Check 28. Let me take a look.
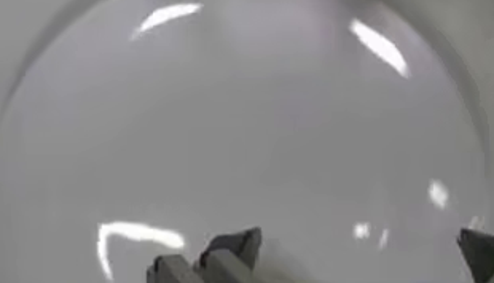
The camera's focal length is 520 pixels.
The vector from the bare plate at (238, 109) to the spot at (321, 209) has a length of 3.5 inches.
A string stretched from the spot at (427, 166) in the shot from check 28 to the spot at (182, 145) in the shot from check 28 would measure 6.6 inches.
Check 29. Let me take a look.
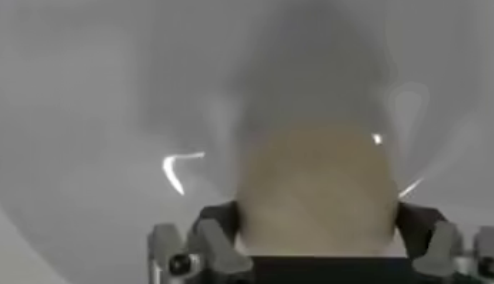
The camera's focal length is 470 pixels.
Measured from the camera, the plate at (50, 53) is 9.2 inches away.
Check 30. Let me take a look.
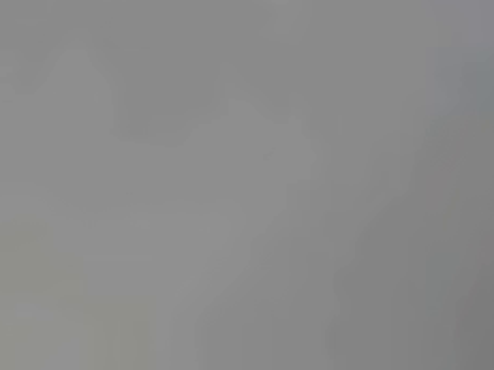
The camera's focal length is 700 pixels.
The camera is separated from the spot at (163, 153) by 21.1 inches.
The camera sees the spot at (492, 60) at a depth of 20.5 inches.
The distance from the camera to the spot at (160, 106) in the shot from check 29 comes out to 9.4 inches.
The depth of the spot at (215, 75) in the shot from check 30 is 21.0 inches.
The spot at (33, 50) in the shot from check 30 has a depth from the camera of 21.5 inches.
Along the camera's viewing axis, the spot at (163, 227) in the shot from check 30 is 21.2 inches out.
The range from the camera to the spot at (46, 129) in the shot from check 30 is 21.5 inches.
